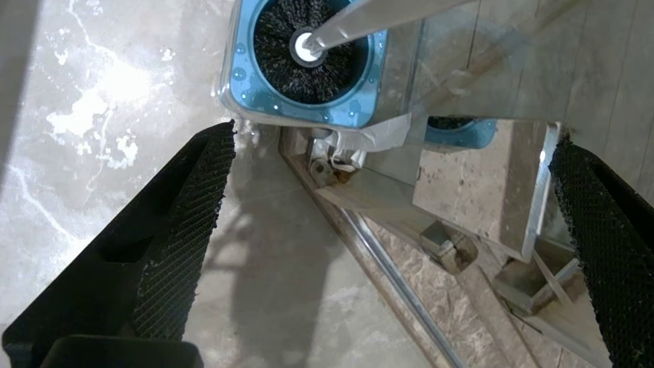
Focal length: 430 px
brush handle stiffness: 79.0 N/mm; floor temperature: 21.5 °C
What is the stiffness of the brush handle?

The brush handle's stiffness is 79.0 N/mm.

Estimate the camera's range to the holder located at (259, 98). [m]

Around 0.277 meters.

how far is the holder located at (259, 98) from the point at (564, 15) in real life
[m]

Straight line: 0.438 meters.

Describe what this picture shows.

A gripper is above a marbled floor, near a dark-bristled brush standing in a blue holder beside a reflective panel.

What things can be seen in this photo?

Brush, holder, gripper fingers, marbled floor, metal strip

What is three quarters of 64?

It is 48

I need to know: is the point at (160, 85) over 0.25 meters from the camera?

yes

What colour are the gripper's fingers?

The gripper's fingers are black.

